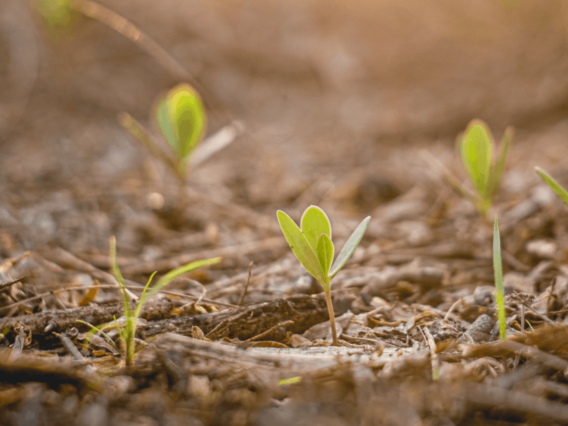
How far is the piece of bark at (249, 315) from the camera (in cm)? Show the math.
Endpoints: (145, 337), (353, 300)
Real span ≈ 7.9 cm
Apparent span = √((353 - 145)² + (337 - 300)²) = 211 px
Focal length ≈ 2020 px
Depth = focal length × real span / apparent span = 2020 × 7.9 / 211 = 75.6 cm
